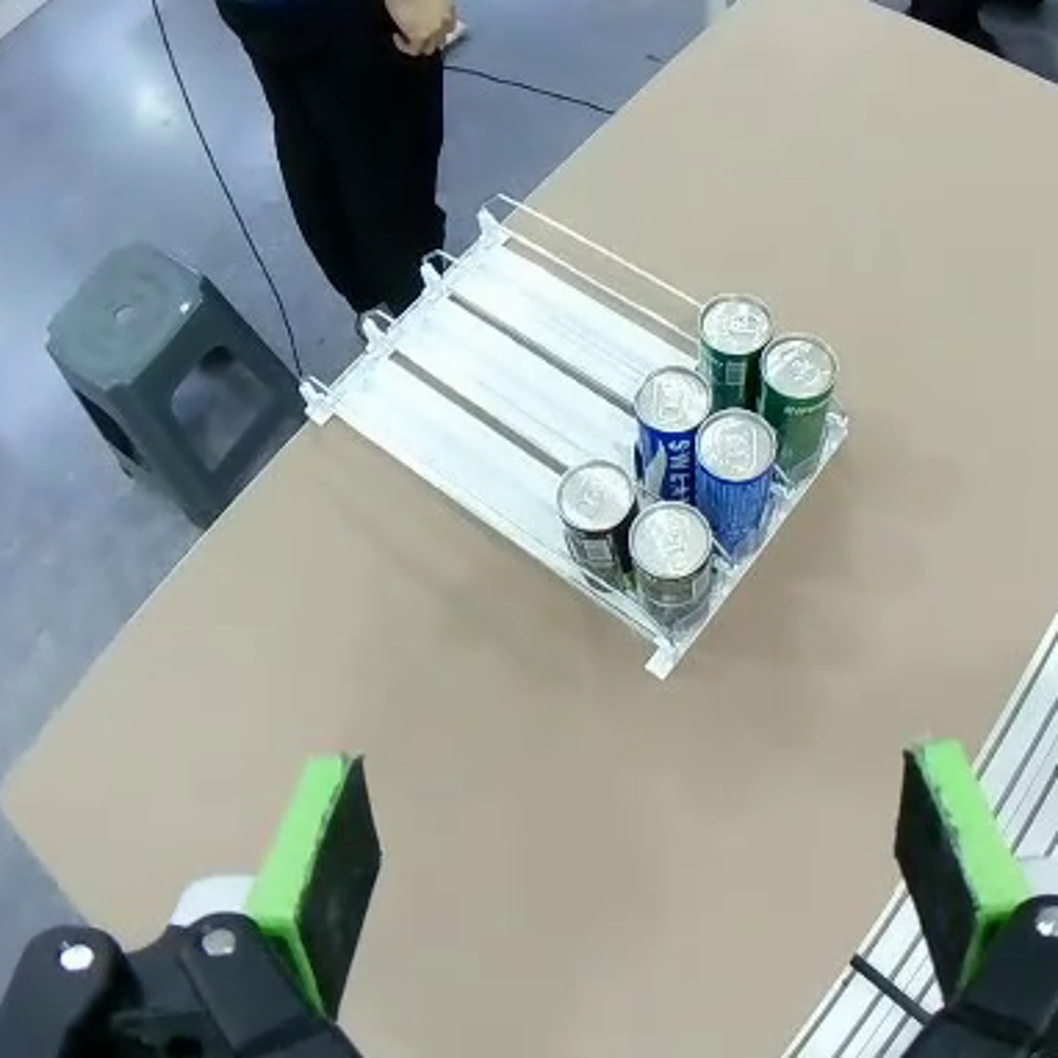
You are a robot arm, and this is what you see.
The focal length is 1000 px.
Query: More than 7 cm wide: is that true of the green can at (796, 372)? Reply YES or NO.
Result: NO
